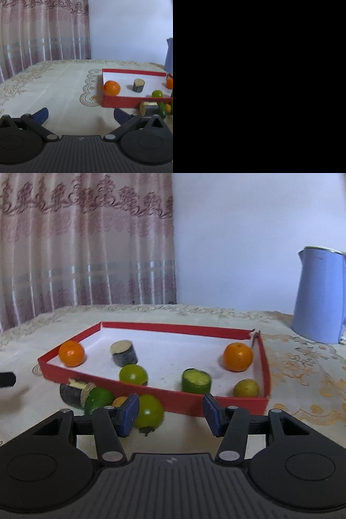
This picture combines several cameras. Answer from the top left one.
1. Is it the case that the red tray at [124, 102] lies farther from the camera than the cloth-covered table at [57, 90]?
no
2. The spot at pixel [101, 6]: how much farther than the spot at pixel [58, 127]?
approx. 79.9 cm
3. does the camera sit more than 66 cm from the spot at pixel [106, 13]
yes
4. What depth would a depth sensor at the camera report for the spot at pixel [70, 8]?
approx. 90.0 cm
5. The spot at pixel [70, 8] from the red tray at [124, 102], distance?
approx. 121.9 cm
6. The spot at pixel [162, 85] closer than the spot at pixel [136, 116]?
no
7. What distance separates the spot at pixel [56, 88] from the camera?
approx. 30.8 cm
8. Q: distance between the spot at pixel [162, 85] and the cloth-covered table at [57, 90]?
approx. 39.4 cm
